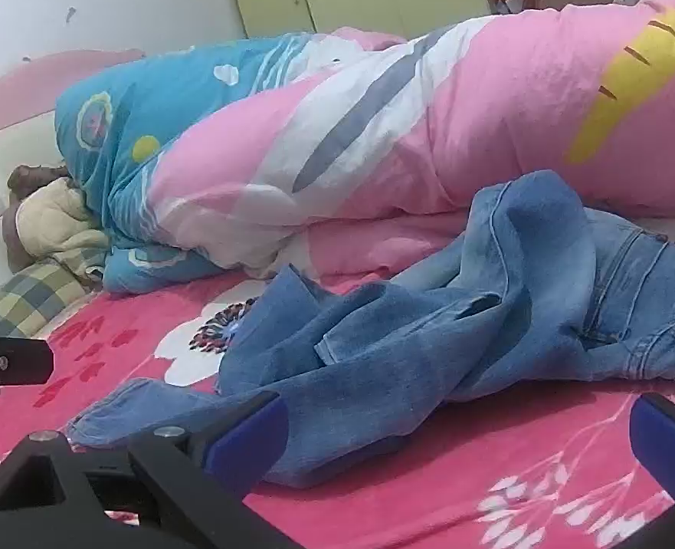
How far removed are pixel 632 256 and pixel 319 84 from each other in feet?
1.352

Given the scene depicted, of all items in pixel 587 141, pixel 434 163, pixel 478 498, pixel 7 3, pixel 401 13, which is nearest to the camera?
pixel 478 498

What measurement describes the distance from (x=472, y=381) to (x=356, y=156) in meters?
0.322

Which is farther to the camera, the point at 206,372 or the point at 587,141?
the point at 206,372

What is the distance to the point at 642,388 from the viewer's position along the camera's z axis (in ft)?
1.145

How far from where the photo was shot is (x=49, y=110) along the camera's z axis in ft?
4.557

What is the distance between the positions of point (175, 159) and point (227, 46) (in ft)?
1.459

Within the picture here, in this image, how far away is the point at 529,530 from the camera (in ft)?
0.944

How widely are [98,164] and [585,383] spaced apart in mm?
913

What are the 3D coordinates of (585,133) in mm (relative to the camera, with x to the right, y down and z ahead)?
(223, -131, 477)

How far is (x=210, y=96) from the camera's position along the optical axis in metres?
0.981

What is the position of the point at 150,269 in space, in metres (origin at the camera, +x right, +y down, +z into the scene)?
(-0.304, -0.008, 0.894)

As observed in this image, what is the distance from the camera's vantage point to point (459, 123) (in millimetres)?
549

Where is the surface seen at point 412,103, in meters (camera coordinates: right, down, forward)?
(0.076, -0.183, 0.592)

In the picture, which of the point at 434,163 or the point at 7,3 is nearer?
the point at 434,163

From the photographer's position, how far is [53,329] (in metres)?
0.950

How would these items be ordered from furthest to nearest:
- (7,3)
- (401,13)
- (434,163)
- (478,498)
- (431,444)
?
1. (401,13)
2. (7,3)
3. (434,163)
4. (431,444)
5. (478,498)

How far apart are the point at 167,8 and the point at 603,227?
6.709 feet

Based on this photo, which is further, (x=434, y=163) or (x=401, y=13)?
(x=401, y=13)

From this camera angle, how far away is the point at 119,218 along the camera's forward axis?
2.833 ft

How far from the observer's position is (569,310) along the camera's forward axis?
0.372 m

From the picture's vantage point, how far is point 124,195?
0.853 metres

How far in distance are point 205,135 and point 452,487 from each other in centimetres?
53.9
